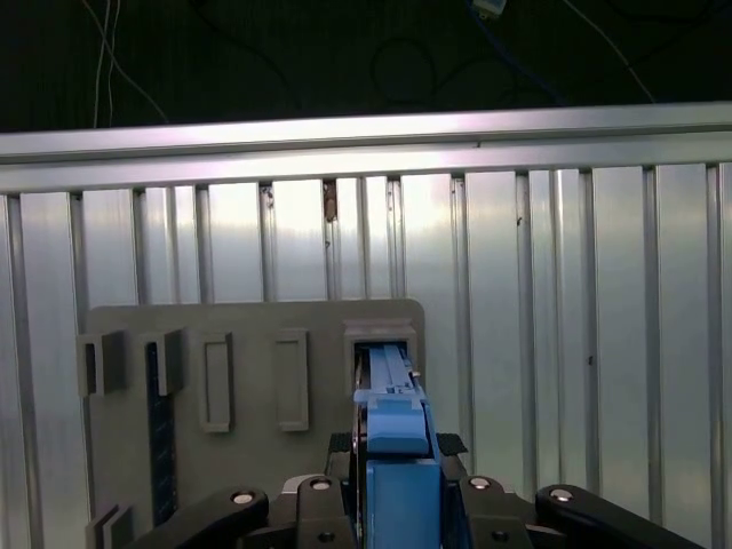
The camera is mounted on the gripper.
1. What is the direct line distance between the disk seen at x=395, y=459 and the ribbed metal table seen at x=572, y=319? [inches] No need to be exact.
8 inches
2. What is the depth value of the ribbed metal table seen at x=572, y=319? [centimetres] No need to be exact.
28 centimetres
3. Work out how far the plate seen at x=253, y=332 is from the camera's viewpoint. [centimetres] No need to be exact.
27 centimetres
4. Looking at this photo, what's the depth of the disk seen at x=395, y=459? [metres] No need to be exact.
0.13 metres
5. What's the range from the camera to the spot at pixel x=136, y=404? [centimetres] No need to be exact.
28 centimetres
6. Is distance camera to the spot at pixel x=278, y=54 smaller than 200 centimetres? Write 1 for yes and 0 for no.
1
